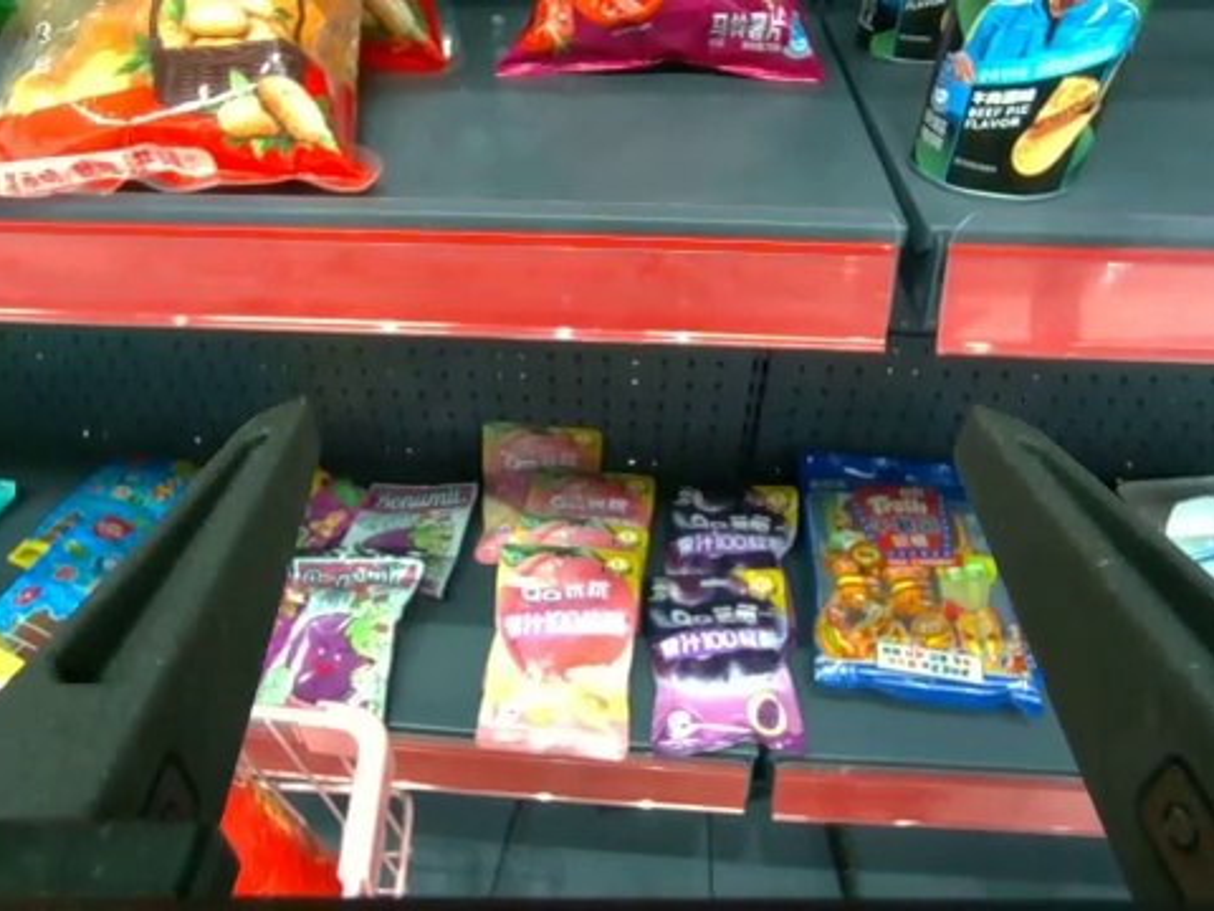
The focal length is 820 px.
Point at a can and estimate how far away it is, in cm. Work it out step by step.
Pixel: (1033, 51)
Edge pixels: (937, 64), (1101, 107)
Apparent size = √((1101 − 937)² + (107 − 64)²) = 170 px
Actual size ≈ 6.0 cm
Depth = focal length × actual size ÷ apparent size = 820 × 6.0 ÷ 170 = 28.9 cm
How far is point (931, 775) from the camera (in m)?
0.58
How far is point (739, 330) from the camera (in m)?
0.31
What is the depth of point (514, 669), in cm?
62.5
